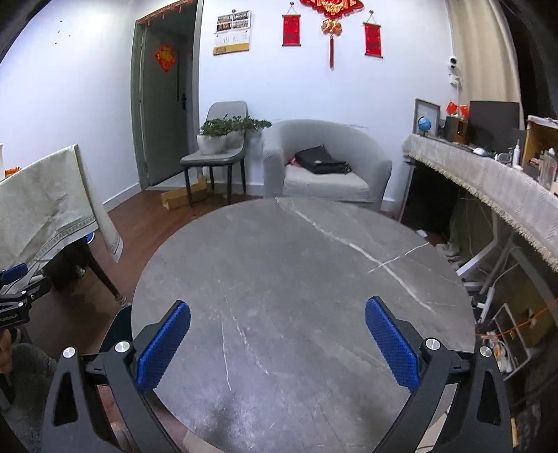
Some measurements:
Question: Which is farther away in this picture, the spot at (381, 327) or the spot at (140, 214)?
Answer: spot at (140, 214)

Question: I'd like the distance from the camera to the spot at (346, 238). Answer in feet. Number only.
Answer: 1.2

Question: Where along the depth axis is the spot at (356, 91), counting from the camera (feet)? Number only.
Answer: 4.4

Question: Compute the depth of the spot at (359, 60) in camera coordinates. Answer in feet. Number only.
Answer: 3.9

